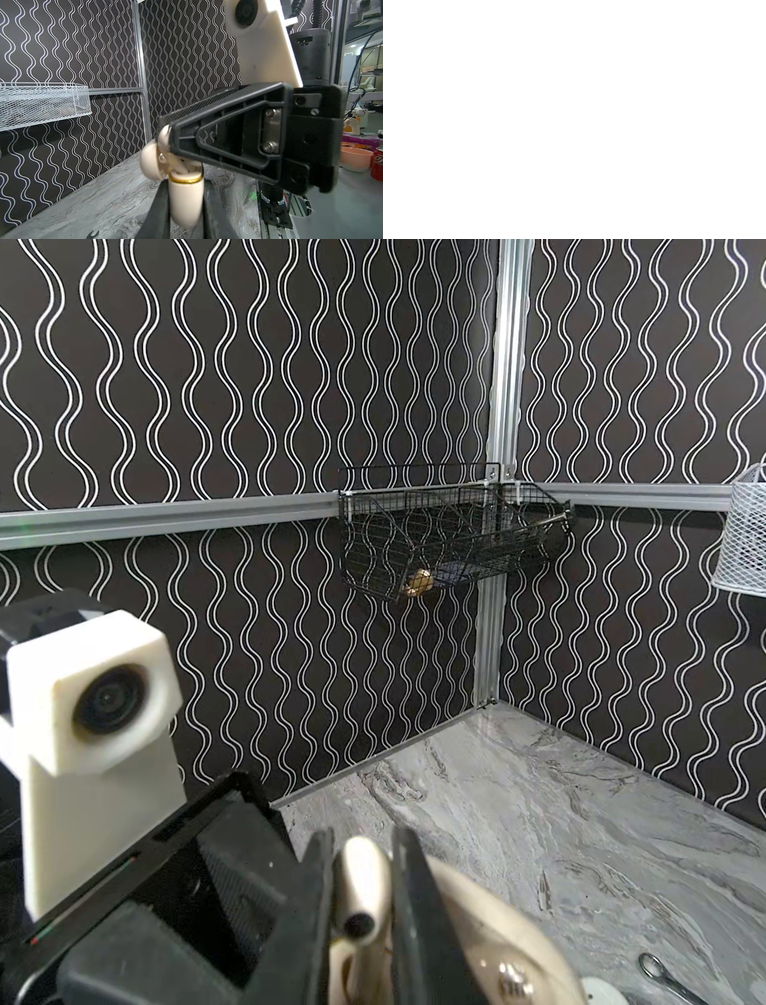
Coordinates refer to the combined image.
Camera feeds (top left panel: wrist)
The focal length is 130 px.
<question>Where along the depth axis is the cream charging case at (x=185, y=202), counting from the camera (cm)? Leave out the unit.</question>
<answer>7.1</answer>
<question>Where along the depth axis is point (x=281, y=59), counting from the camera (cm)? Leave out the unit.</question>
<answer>10.3</answer>
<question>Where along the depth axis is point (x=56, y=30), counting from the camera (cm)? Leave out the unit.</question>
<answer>55.3</answer>
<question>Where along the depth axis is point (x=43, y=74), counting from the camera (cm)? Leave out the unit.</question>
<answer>51.7</answer>
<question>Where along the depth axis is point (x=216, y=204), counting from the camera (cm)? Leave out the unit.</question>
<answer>6.8</answer>
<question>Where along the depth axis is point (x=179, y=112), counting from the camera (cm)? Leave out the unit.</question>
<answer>8.7</answer>
